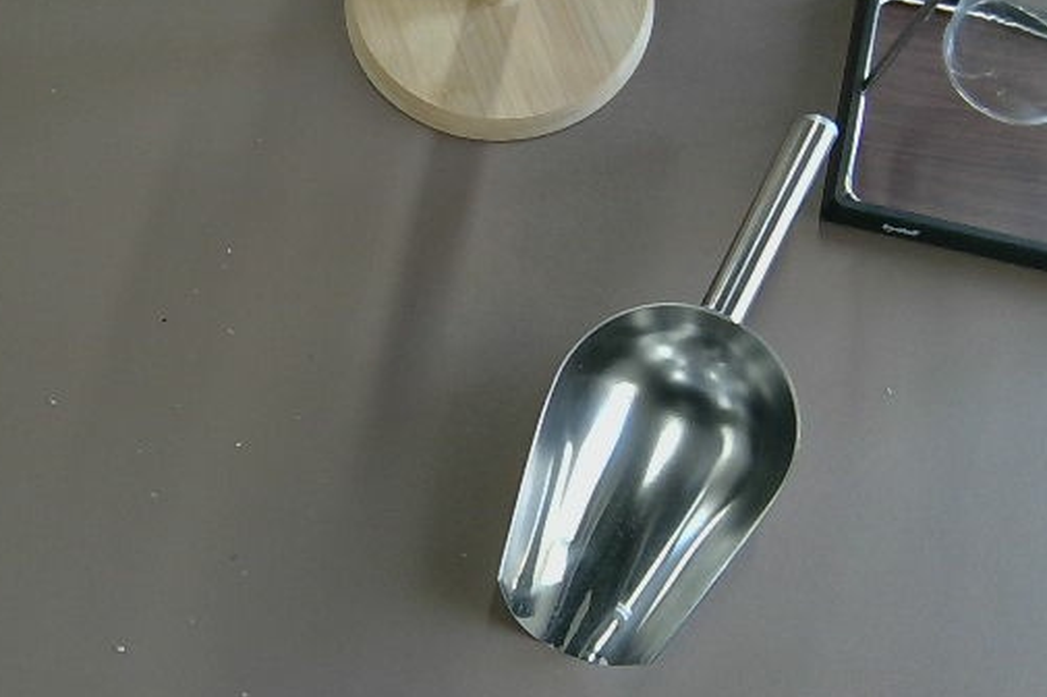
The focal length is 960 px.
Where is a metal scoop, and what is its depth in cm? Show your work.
Location: (649, 476)
Edge pixels: (560, 648), (824, 119)
Span in the image = √((824 − 560)² + (648 − 119)²) = 591 px
Real span ≈ 23.7 cm
Distance = focal length × real span / span in the image = 960 × 23.7 / 591 = 38.5 cm
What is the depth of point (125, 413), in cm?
42.3
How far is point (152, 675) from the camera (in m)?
0.393
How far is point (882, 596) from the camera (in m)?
0.396
